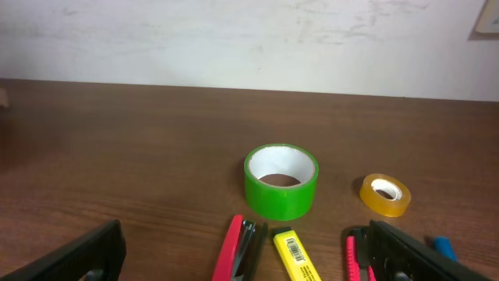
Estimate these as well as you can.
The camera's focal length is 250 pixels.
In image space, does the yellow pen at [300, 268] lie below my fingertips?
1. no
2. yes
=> 2. yes
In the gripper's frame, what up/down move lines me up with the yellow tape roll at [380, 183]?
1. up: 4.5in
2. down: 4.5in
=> 2. down: 4.5in
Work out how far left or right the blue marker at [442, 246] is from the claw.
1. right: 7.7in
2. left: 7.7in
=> 1. right: 7.7in
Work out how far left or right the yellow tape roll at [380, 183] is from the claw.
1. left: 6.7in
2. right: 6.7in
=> 2. right: 6.7in
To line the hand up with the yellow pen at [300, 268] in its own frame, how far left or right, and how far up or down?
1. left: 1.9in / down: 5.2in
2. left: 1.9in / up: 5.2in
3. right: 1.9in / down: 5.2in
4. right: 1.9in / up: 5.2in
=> 3. right: 1.9in / down: 5.2in
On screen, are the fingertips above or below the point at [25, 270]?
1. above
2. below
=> 1. above
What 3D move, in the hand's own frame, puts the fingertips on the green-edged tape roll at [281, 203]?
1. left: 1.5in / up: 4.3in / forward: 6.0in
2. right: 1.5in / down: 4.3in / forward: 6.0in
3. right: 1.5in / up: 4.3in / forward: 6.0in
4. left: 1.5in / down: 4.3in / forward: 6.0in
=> 2. right: 1.5in / down: 4.3in / forward: 6.0in
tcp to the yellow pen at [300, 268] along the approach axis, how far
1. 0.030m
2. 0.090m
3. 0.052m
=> 2. 0.090m
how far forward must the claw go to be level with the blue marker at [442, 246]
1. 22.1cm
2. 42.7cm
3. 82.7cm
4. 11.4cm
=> 4. 11.4cm
